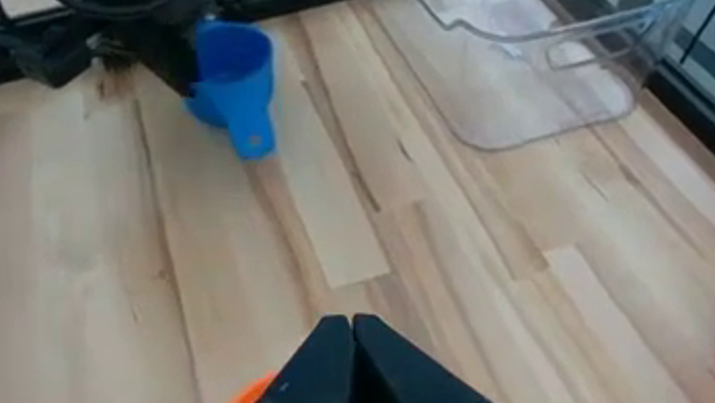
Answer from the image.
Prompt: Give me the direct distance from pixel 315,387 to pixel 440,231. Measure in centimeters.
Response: 38.7

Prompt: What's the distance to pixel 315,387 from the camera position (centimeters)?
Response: 7.7

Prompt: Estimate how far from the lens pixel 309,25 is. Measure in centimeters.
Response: 61.9

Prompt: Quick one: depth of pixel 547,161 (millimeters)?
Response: 501

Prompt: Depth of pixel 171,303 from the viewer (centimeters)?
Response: 42.0

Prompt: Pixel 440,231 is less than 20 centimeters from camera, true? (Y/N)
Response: N.

